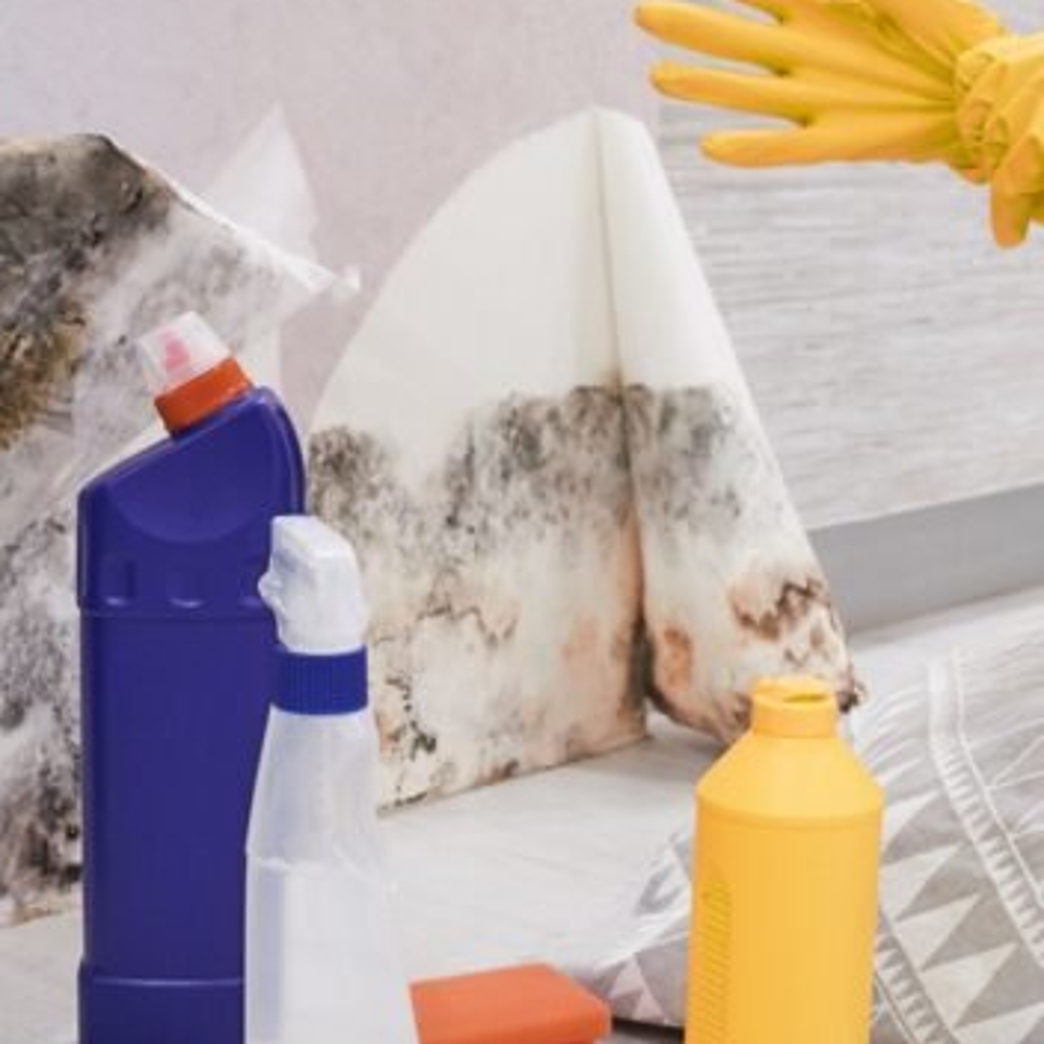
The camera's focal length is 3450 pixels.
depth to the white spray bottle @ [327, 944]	1.2 m.
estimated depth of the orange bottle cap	1.3 m.
